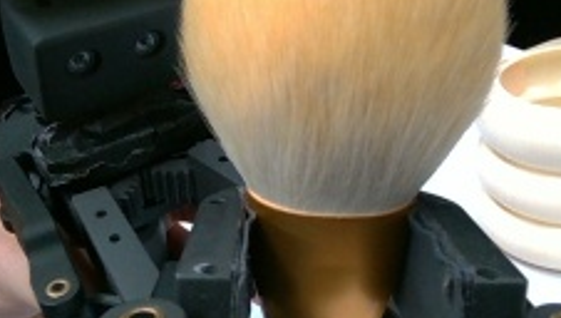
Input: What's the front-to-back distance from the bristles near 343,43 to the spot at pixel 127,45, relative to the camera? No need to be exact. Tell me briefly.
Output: The spot at pixel 127,45 is 0.08 metres farther back.
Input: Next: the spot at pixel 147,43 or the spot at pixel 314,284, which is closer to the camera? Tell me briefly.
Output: The spot at pixel 314,284 sits closer.
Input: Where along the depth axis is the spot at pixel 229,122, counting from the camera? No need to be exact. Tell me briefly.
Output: The spot at pixel 229,122 sits about 0.07 metres away.
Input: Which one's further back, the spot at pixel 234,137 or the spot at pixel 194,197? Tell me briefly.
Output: Looks like the spot at pixel 194,197.
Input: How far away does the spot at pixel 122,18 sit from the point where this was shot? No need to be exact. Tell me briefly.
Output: About 0.14 metres from the camera.
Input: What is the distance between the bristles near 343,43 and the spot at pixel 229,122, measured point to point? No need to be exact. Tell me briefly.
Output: About 0.02 metres, straight-line.
